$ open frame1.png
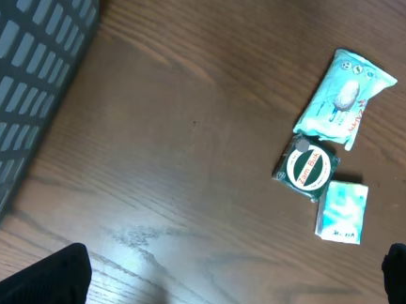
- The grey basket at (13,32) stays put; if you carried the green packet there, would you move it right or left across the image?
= left
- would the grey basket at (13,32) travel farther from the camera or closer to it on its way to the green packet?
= farther
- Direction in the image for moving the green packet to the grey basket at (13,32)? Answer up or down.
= up
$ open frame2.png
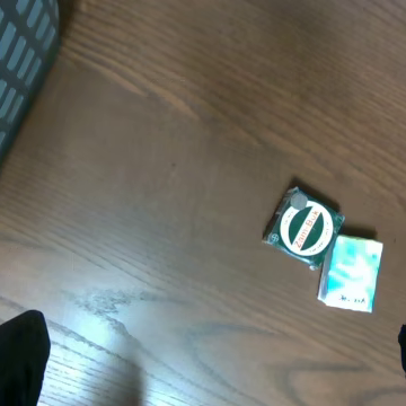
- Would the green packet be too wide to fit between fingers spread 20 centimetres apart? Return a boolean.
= false
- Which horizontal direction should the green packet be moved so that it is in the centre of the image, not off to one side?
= left
